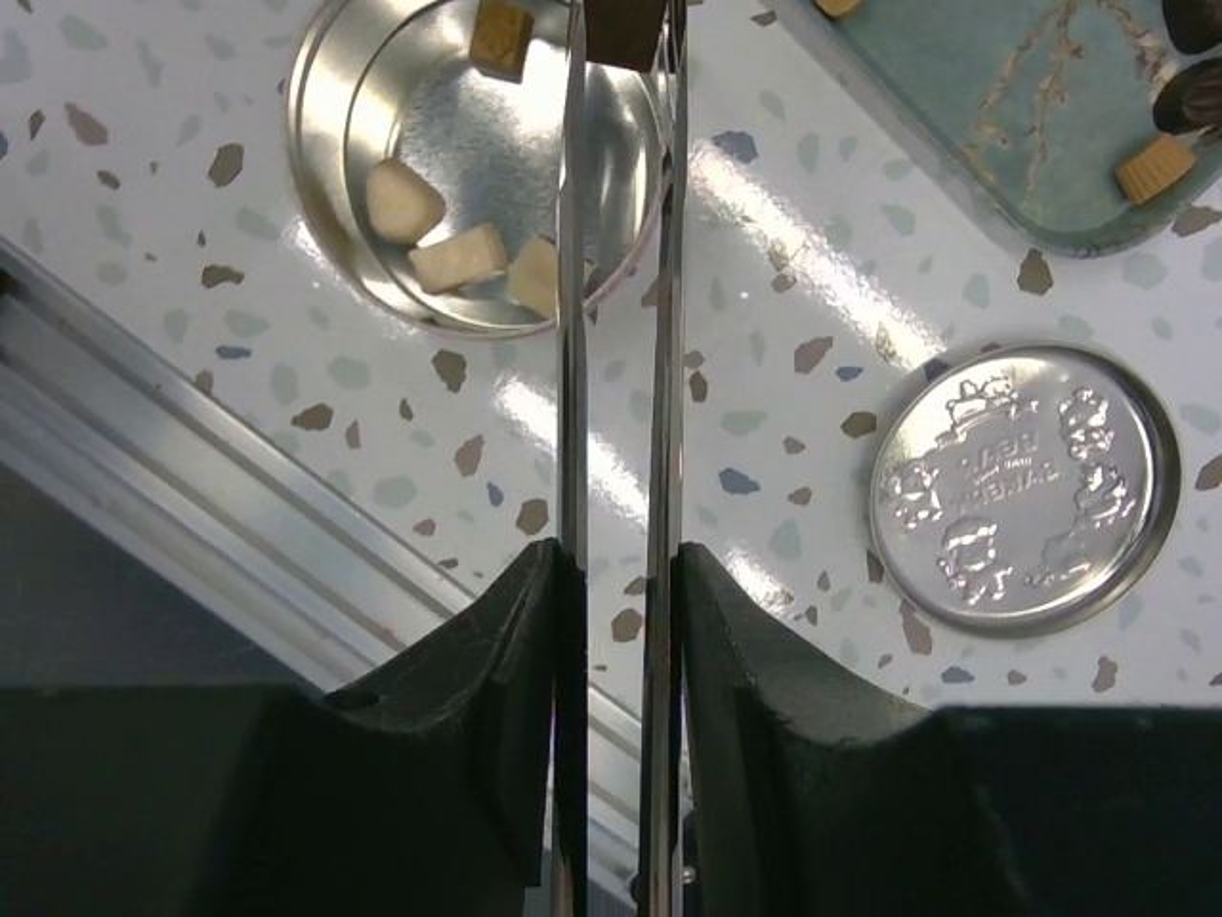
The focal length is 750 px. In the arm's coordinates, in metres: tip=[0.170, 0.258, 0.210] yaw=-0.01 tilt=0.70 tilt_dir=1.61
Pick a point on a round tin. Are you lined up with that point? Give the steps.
Round tin: pixel (1024, 501)
Spot straight below the gripper: (639, 432)
Offset right in the image ≈ 0.178 m
Offset up in the image ≈ -0.030 m
Image right, in the arm's axes = (cos(yaw), sin(yaw)) = (cos(-0.01), sin(-0.01)) = (1.000, -0.010)
Image up, in the arm's axes = (-sin(yaw), cos(yaw)) = (0.010, 1.000)
Move = offset right × image right + offset up × image up = 0.178 × (1.000, -0.010) + (-0.030) × (0.010, 1.000) = (0.178, -0.032) m
New position = tip + move = (0.170, 0.258) + (0.178, -0.032) = (0.348, 0.226) m
Length of the move = √(0.178² + (-0.032)²) = 0.181 m
Lined up (within 0.02 m)? 0.181 ≥ 0.02, so no
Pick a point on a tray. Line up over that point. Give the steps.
Tray: pixel (1028, 94)
Spot straight below the gripper: (639, 432)
Offset right in the image ≈ 0.157 m
Offset up in the image ≈ 0.142 m
Image right, in the arm's axes = (cos(yaw), sin(yaw)) = (cos(-0.01), sin(-0.01)) = (1.000, -0.010)
Image up, in the arm's axes = (-sin(yaw), cos(yaw)) = (0.010, 1.000)
Move = offset right × image right + offset up × image up = 0.157 × (1.000, -0.010) + 0.142 × (0.010, 1.000) = (0.158, 0.140) m
New position = tip + move = (0.170, 0.258) + (0.158, 0.140) = (0.328, 0.398) m
Length of the move = √(0.158² + 0.140²) = 0.211 m
Lined up before moving (within 0.02 m)? 0.211 ≥ 0.02, so no
